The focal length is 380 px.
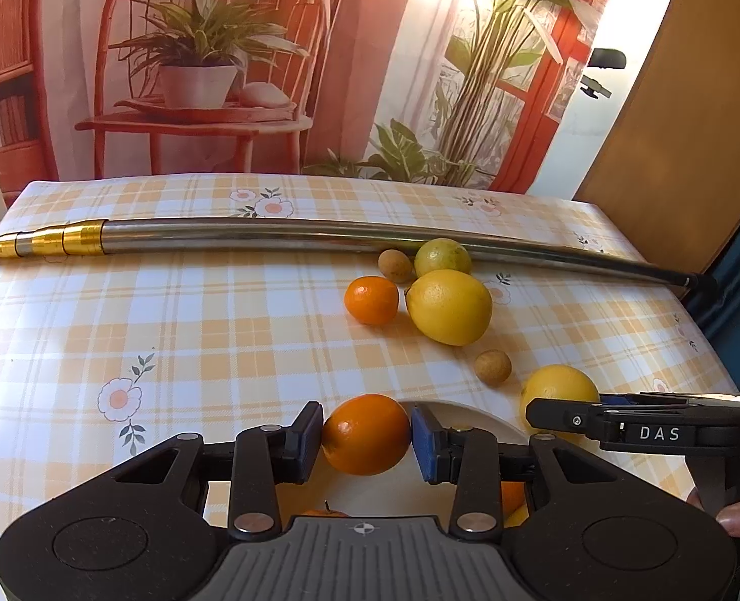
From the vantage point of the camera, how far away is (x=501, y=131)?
681 millimetres

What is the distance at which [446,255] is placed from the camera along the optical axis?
0.976 feet

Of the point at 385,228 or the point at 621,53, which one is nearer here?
the point at 385,228

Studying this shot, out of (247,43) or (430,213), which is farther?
(247,43)

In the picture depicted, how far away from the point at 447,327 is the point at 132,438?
217 millimetres

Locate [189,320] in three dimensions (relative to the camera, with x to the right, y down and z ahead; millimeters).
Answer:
(-126, 13, 245)

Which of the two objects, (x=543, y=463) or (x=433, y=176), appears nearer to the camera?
(x=543, y=463)

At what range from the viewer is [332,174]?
28.78 inches

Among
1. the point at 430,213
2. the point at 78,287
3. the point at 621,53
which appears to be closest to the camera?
the point at 78,287

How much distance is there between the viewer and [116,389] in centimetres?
19.5

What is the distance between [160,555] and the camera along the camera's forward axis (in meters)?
0.044

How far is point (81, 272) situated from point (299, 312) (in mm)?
191

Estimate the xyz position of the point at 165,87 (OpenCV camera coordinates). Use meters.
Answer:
(-0.354, -0.380, 0.516)

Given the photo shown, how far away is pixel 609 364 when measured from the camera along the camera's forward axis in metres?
0.316

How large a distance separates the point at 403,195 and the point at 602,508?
1.368ft

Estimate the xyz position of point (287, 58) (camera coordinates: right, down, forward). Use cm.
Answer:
(-13.7, -41.3, 53.7)

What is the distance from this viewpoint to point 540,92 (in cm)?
62.1

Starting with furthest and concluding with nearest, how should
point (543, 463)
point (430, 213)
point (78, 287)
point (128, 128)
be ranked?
point (128, 128), point (430, 213), point (78, 287), point (543, 463)

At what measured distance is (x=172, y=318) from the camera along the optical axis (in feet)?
0.797

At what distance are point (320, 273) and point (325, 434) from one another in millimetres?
187

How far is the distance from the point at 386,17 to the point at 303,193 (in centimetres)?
39.1

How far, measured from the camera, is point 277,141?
652 mm

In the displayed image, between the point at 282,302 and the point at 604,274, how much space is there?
0.394m
